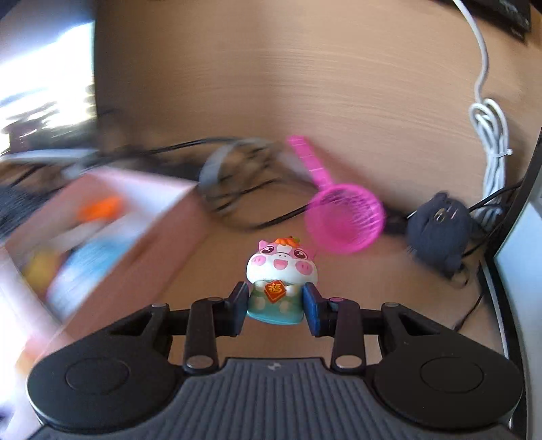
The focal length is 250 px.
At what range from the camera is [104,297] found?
15.2cm

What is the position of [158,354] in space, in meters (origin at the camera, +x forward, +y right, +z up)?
(0.055, -0.031, -0.032)

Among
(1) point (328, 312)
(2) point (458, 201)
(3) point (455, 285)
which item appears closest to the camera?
(1) point (328, 312)

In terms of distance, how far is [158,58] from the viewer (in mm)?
296

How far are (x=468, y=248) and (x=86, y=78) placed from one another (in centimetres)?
55.0

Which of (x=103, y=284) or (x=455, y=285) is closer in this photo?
(x=103, y=284)

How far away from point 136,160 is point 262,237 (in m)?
0.289

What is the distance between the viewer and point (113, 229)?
266 mm

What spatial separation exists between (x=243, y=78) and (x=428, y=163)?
271mm

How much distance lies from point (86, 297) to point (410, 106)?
1.223ft

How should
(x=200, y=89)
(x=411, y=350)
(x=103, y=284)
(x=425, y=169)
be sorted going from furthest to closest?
(x=200, y=89) → (x=425, y=169) → (x=103, y=284) → (x=411, y=350)

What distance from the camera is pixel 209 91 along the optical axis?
31.6 cm

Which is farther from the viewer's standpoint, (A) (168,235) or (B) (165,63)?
(B) (165,63)

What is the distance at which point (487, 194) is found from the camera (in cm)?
25.1

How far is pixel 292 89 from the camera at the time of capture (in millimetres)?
286

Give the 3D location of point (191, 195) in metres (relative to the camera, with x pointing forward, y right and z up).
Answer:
(0.241, -0.084, 0.036)

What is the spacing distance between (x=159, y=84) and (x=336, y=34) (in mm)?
277

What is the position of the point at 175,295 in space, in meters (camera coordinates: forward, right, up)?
(0.224, -0.096, -0.062)

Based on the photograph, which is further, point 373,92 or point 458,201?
point 373,92

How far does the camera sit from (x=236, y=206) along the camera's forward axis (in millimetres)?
329

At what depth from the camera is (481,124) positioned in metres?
0.211

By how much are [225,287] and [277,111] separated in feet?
0.760

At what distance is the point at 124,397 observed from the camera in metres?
0.038
